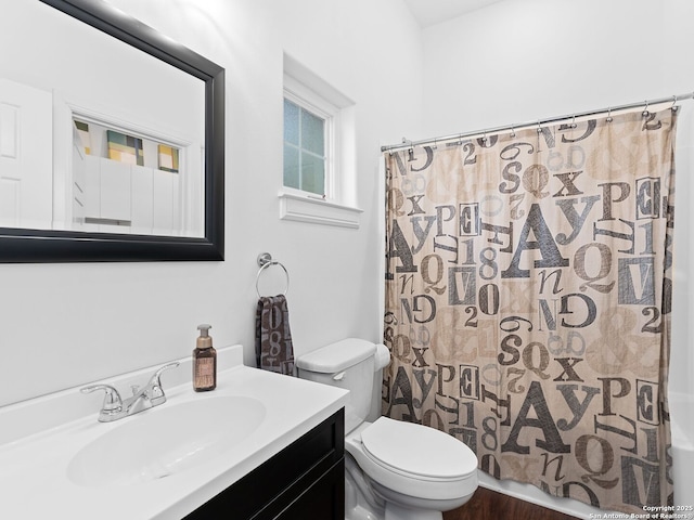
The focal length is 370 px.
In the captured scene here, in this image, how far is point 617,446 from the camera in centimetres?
160

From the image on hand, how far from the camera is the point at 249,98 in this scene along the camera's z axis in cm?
133

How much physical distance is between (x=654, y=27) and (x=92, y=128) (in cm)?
270

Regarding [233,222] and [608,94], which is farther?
[608,94]

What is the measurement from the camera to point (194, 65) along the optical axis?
3.69 feet

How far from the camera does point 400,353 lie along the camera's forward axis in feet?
6.84

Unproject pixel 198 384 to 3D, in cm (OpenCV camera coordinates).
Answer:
(-42, 35, 106)

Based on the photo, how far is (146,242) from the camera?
3.32 ft

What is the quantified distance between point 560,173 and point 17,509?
200 centimetres

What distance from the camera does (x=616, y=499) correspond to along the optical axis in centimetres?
162

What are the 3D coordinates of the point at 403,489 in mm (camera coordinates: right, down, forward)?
(197, 796, 1296)

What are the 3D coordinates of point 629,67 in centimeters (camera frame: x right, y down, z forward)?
(158, -107, 208)

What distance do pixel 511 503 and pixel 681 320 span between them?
1.12 meters

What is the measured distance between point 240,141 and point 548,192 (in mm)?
1359

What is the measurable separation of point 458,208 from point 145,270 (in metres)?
1.47

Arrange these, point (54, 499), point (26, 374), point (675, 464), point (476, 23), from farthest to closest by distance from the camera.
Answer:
point (476, 23), point (675, 464), point (26, 374), point (54, 499)

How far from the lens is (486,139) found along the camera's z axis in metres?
1.84

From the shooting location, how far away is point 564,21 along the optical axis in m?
2.26

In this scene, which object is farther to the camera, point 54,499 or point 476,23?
point 476,23

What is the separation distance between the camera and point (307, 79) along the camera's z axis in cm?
169

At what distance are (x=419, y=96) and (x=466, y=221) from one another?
122 cm

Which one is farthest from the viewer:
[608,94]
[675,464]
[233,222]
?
[608,94]

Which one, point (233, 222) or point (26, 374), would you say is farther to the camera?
point (233, 222)
